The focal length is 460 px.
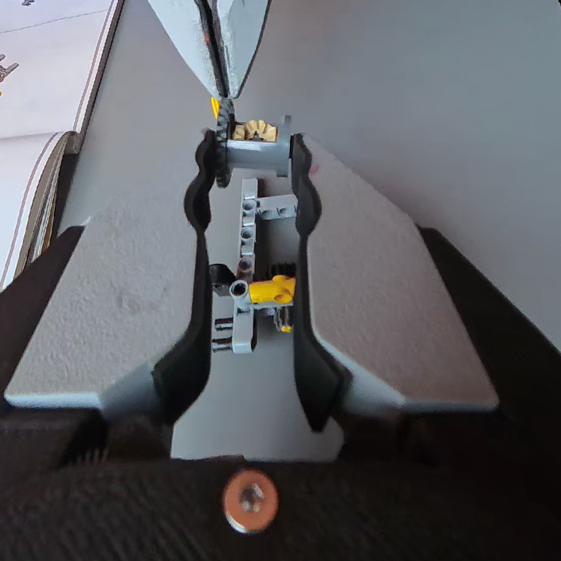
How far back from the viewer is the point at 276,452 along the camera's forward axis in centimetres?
17.9

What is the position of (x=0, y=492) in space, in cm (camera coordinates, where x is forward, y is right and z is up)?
(5.9, -3.3, -2.4)

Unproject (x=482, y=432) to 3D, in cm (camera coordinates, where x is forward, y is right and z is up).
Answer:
(6.7, 2.6, -1.8)

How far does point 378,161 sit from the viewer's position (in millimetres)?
220

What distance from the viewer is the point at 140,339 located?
7.4 centimetres

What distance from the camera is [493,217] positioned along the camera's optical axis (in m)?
0.199

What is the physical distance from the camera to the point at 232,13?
12.2 centimetres

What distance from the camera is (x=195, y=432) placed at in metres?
0.185

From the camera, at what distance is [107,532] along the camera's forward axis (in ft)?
0.175

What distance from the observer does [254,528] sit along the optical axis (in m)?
0.056

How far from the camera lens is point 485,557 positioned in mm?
54
